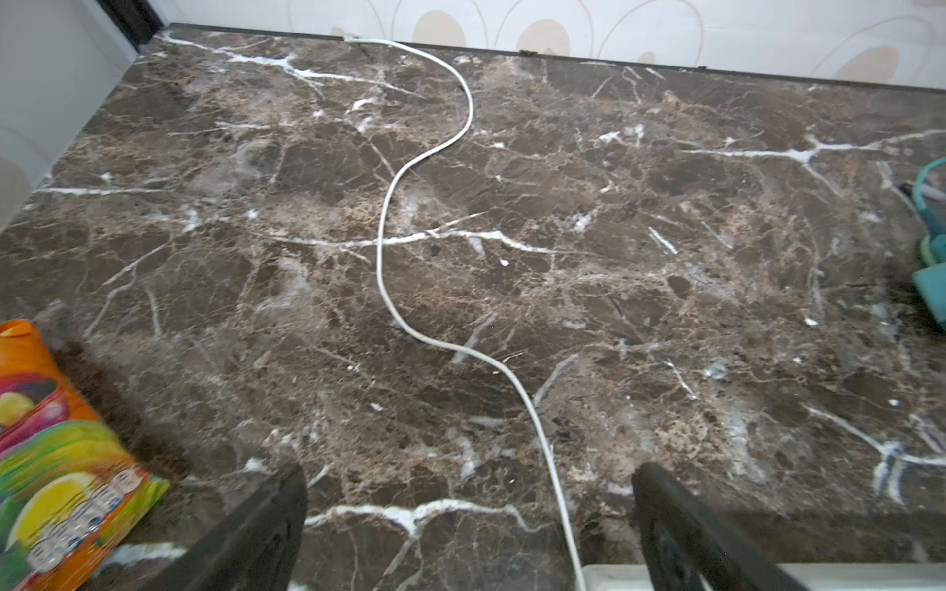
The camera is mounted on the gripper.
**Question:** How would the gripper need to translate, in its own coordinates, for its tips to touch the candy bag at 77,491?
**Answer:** 17.8cm to the left, 5.4cm down, 3.8cm forward.

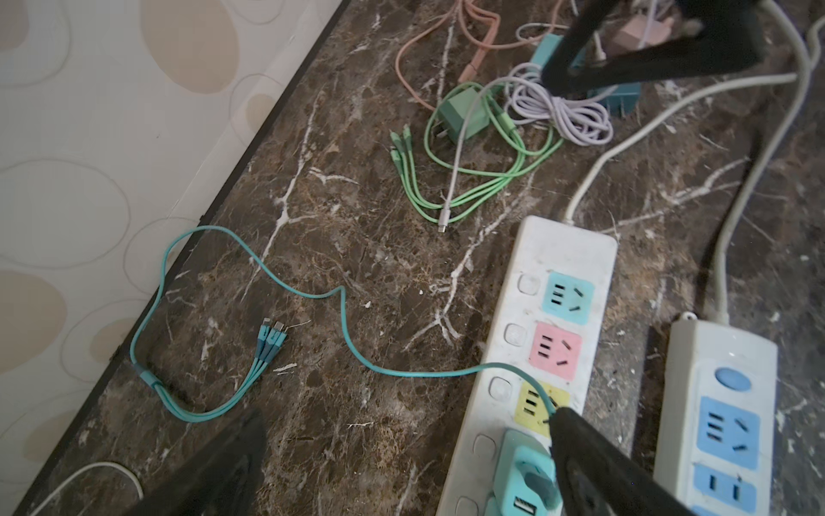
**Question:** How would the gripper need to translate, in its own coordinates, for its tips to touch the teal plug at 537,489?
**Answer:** 6.8cm to the right, 7.9cm down, 2.1cm forward.

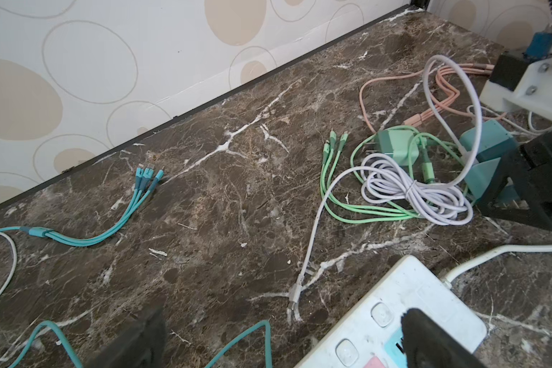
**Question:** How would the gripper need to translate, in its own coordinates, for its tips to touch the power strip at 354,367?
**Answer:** 5.8cm to the right, 11.6cm down, 4.7cm forward.

